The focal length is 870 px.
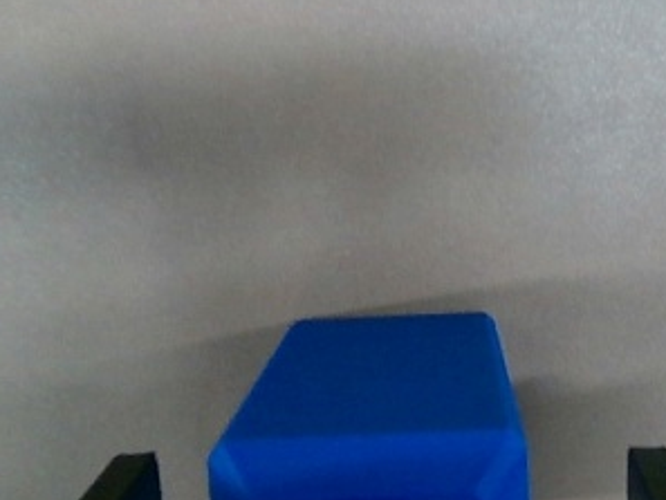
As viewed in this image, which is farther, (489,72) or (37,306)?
(37,306)

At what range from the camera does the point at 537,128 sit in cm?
18.2

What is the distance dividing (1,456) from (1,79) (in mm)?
83

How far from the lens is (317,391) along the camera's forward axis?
0.151 meters

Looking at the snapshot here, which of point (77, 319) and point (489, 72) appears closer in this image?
point (489, 72)

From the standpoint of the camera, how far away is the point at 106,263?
19.9cm

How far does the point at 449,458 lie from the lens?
0.415ft

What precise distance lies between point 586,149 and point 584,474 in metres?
0.073

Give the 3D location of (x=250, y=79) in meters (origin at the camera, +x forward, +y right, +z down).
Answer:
(0.188, -0.018, -0.037)

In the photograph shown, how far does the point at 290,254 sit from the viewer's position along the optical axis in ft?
0.633

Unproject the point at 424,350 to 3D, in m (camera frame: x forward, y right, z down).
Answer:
(0.166, 0.018, 0.019)

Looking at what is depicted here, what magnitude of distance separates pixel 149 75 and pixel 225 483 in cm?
9.5

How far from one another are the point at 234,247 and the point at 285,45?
45 millimetres

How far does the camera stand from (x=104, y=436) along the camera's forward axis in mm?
205

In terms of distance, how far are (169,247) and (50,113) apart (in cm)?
3.9

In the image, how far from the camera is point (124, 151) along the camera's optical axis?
0.636ft

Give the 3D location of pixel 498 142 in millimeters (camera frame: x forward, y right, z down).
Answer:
(183, 36, -23)

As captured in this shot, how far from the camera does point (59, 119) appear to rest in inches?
7.66

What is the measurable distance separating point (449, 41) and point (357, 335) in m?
0.065

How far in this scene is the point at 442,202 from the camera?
0.187 metres
